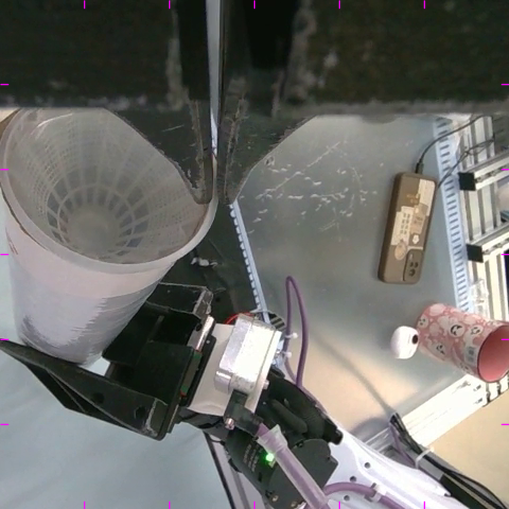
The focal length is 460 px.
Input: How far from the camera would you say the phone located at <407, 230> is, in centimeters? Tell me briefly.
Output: 67.3 centimetres or so.
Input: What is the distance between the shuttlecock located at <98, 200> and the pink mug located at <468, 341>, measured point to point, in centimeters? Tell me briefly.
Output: Just about 63.0 centimetres.
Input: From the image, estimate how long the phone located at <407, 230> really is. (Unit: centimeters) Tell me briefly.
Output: Roughly 16.0 centimetres at its longest.
